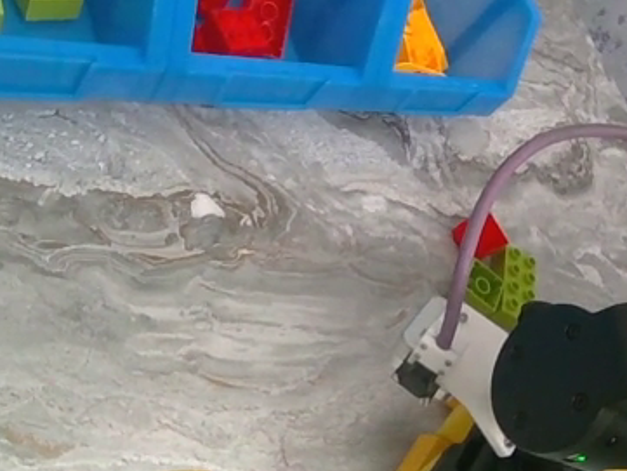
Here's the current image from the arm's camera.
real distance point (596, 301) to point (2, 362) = 18 in.
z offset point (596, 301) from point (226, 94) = 6 in.
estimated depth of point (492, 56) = 22 in.
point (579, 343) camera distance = 9 in.
